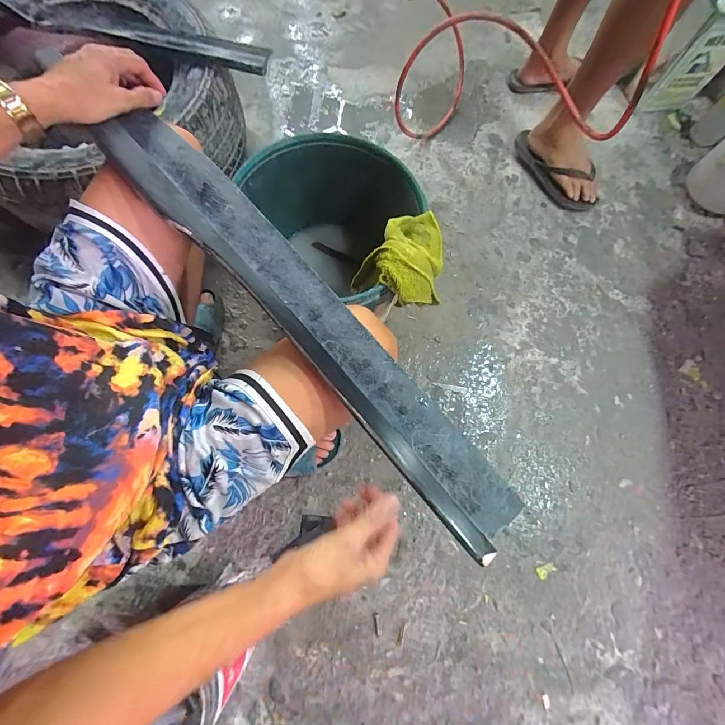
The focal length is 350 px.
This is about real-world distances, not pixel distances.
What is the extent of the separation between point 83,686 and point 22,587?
0.12m

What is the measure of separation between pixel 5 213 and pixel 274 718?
4.169ft

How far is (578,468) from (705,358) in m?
0.44

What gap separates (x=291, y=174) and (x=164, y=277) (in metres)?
0.33

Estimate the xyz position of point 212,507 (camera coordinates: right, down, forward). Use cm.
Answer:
(-17.0, 16.5, 39.6)

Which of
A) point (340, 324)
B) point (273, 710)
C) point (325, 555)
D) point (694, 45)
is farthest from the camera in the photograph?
point (694, 45)

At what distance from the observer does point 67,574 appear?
23.9 centimetres

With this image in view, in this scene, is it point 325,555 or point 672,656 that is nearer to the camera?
point 325,555

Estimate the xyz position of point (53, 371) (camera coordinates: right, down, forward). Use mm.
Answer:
(-275, 8, 310)

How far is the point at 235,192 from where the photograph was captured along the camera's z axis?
415mm

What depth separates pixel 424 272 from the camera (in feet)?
1.64

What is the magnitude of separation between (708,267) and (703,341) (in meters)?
0.22

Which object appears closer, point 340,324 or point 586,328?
point 340,324

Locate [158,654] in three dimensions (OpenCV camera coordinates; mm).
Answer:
(-159, 227, 270)

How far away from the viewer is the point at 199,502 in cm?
38.8

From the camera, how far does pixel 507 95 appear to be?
1.05 meters

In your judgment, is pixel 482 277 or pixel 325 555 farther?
pixel 482 277

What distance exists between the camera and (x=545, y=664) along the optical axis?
0.66 meters

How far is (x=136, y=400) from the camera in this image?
1.197ft

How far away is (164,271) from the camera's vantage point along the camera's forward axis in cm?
48.9

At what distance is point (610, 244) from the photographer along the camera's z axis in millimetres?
929

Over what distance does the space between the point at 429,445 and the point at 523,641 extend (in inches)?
23.37

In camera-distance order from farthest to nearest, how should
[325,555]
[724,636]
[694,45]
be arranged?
[694,45]
[724,636]
[325,555]
